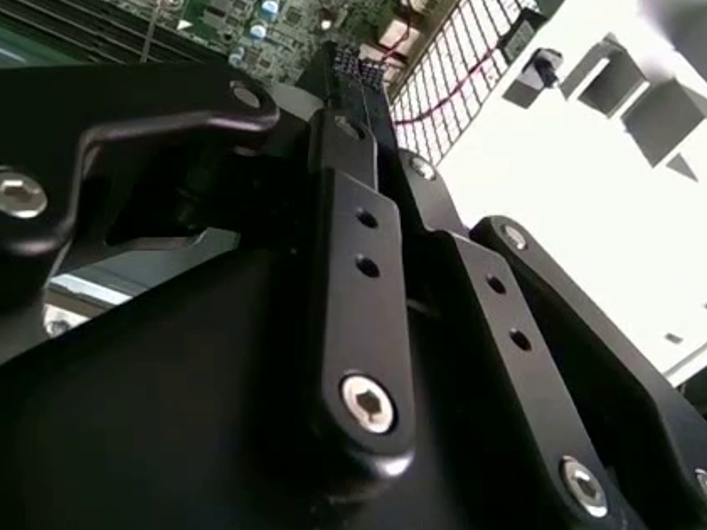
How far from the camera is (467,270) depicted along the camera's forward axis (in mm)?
103

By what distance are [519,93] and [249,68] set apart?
0.193 metres

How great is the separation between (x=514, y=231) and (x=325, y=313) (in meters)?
0.066

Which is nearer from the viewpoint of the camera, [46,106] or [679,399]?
[46,106]

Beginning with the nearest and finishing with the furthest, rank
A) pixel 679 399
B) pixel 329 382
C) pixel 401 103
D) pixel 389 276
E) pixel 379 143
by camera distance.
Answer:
pixel 329 382, pixel 389 276, pixel 679 399, pixel 379 143, pixel 401 103

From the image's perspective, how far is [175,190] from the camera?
108 millimetres

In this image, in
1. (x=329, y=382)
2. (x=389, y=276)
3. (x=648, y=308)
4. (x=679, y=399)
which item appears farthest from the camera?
(x=648, y=308)

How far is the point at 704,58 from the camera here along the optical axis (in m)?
0.346

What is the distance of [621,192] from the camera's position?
1.451 feet

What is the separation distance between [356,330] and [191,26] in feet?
0.993

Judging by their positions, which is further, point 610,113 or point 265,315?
point 610,113

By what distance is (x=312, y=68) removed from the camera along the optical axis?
0.162m

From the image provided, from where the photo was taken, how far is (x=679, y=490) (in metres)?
0.096

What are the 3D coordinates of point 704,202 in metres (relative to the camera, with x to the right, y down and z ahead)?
(0.226, -0.041, 0.449)

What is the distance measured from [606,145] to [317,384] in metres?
0.389

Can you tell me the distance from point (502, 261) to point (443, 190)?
0.024m

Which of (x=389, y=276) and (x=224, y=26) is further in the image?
(x=224, y=26)

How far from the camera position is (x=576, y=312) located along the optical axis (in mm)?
117

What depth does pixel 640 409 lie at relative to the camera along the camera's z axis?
106 millimetres

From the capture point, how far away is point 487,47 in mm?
237

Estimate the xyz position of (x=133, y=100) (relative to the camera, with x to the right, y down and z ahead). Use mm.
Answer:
(-33, -25, 95)

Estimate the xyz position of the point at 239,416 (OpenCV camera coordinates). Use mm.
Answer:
(-12, 16, 71)

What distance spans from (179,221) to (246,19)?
257 millimetres
